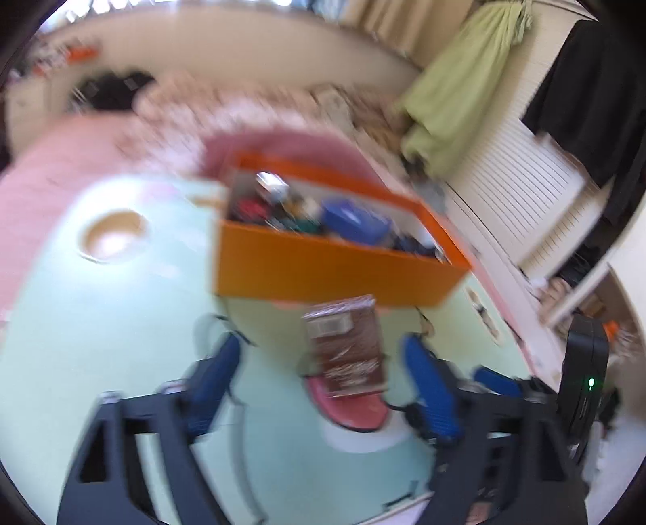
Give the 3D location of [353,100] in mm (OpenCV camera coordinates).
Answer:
(166, -888, 1062)

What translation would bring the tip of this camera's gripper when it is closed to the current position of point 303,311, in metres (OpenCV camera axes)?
(-0.015, -0.001, 0.081)

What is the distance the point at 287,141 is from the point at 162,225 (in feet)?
1.040

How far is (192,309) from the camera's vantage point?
0.170 metres

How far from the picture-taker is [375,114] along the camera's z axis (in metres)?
1.037

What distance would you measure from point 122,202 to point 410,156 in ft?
3.760

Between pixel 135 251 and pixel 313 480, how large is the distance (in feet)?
0.759

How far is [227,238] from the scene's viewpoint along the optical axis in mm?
160

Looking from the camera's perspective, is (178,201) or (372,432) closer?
(372,432)

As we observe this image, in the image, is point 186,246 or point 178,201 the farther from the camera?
point 178,201

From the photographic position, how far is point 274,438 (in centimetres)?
13.0

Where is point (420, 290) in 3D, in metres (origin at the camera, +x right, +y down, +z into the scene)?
(0.104, 0.020, 0.247)

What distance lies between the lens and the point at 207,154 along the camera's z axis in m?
0.394

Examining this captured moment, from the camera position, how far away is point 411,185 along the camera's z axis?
3.502 ft

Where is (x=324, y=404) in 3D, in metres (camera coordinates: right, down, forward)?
(0.002, 0.094, 0.160)

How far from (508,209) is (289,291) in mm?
997

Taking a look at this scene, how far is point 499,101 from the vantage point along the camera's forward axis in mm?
701

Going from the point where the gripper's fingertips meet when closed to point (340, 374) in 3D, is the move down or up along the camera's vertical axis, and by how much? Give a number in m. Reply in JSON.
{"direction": "down", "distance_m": 0.034}

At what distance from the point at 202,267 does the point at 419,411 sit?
0.703 feet

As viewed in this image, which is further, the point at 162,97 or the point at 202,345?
the point at 162,97

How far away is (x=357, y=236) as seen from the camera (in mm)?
259

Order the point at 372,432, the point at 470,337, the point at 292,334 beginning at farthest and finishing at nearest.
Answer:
1. the point at 470,337
2. the point at 292,334
3. the point at 372,432

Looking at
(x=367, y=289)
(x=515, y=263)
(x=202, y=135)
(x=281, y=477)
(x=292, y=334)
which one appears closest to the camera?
(x=281, y=477)

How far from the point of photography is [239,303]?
192 mm

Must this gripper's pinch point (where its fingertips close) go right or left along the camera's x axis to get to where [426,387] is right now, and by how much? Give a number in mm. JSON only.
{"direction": "right", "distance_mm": 40}

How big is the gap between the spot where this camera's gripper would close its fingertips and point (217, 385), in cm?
6.6

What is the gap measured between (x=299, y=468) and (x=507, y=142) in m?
1.212
